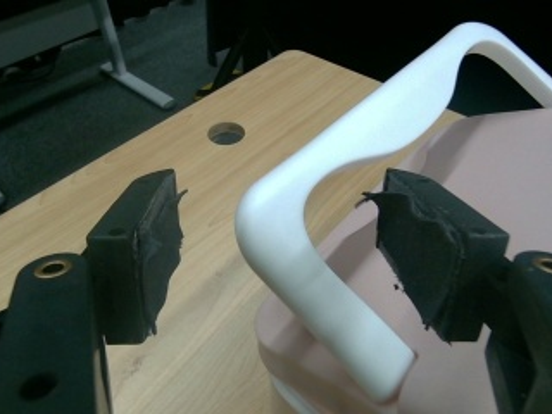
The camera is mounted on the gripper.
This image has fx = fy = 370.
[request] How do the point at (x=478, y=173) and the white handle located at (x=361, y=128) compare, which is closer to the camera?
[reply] I'd say the white handle located at (x=361, y=128).
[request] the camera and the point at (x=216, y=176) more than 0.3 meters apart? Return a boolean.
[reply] true
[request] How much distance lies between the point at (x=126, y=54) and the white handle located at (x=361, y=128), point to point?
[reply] Around 2.092 meters, point to point.
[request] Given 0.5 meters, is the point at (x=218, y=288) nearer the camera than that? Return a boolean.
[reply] true
